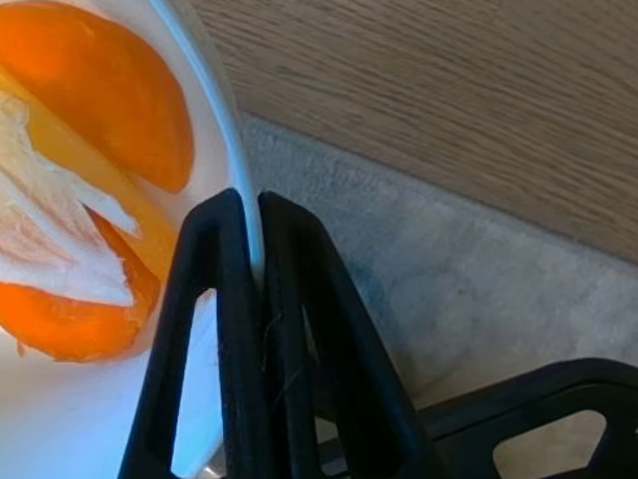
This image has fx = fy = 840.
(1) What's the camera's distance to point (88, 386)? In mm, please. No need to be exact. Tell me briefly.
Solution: Somewhere near 158mm.
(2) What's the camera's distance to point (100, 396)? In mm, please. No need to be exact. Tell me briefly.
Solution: Somewhere near 157mm.
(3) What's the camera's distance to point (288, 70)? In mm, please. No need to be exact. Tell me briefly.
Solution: Somewhere near 722mm.
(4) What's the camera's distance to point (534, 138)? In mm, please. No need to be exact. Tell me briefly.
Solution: Somewhere near 752mm.
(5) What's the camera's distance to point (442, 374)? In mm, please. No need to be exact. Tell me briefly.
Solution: Somewhere near 818mm.
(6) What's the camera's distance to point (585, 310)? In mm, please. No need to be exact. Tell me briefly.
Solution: Somewhere near 804mm.
